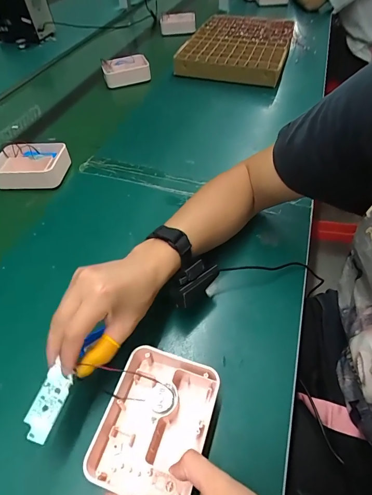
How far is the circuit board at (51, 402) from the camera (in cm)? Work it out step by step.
Endpoints: (61, 368), (26, 439)
Physical span ≈ 7.0 cm
Span in pixels = √((61 - 26)² + (439 - 368)²) = 79 px
Focal length ≈ 320 px
Depth = focal length · physical span / span in pixels = 320 · 7.0 / 79 = 28.4 cm
